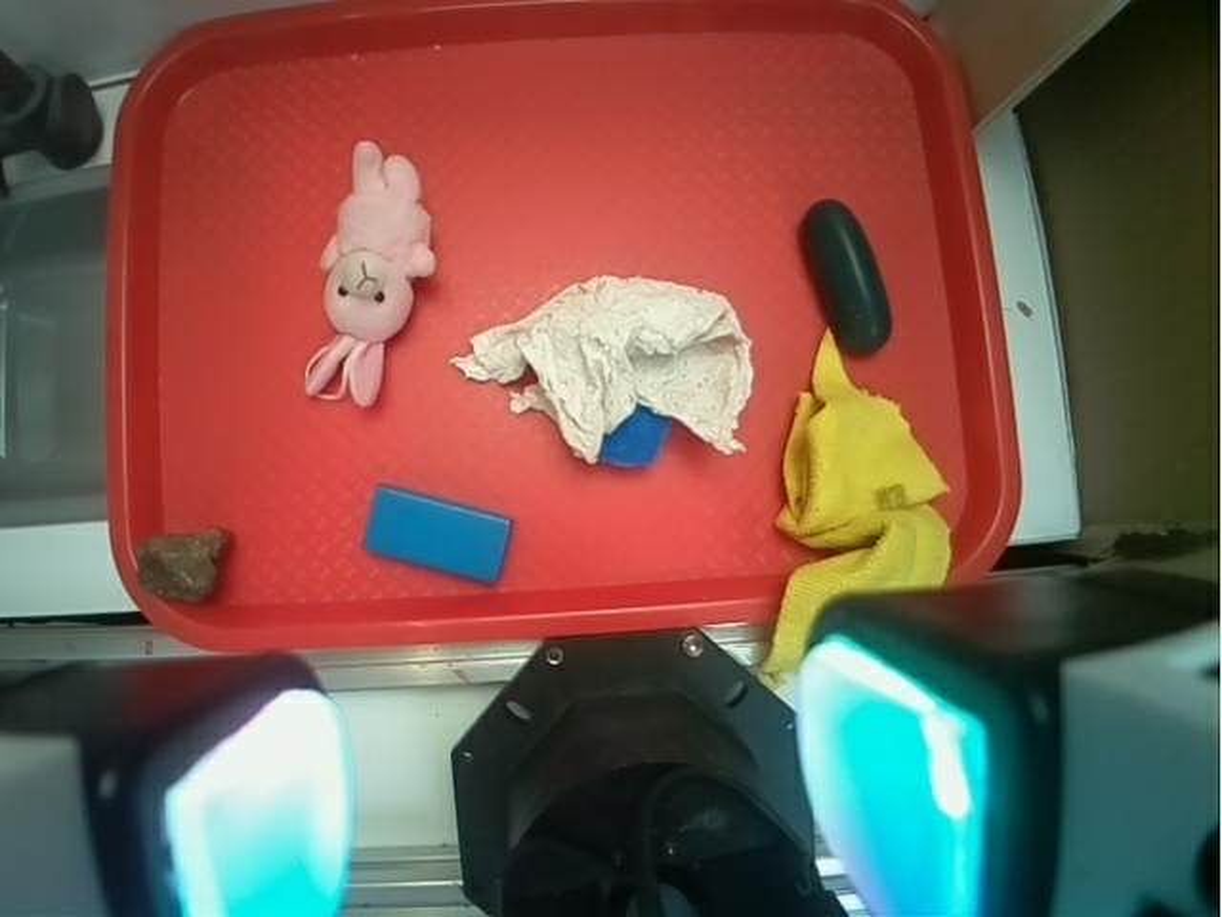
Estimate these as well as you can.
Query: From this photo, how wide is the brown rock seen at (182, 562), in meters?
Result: Approx. 0.035 m
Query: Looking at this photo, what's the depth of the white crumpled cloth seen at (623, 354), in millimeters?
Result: Approx. 251 mm
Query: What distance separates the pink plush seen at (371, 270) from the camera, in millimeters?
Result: Approx. 260 mm
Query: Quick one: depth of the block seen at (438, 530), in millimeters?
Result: Approx. 273 mm
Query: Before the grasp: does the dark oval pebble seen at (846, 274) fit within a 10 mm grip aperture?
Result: Nope
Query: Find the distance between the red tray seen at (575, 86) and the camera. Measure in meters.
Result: Approx. 0.299 m
